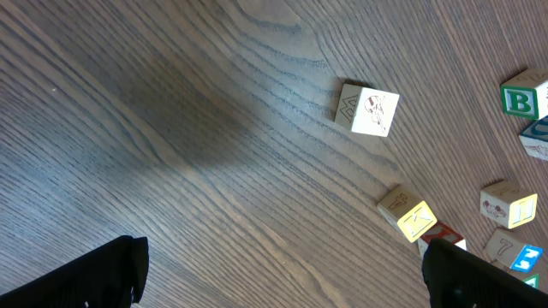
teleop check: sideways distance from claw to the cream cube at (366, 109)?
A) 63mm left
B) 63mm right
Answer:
B
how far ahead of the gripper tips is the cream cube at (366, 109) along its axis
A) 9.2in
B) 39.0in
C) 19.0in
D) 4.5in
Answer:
D
